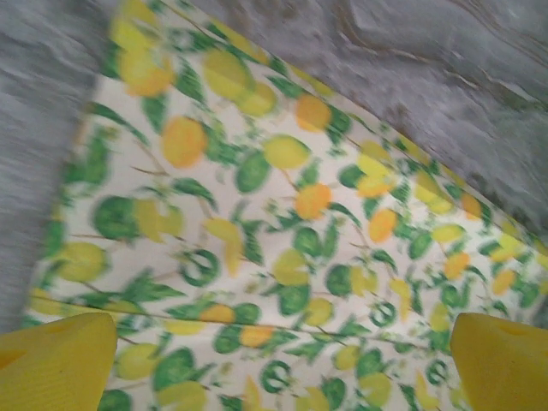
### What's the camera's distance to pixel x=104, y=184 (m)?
0.148 m

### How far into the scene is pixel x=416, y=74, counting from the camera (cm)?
22.7 cm

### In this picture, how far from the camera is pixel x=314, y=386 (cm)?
20.9 cm

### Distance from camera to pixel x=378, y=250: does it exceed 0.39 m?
No

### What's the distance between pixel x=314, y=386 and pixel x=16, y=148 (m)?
0.204 m

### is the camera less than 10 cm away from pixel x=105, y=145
No

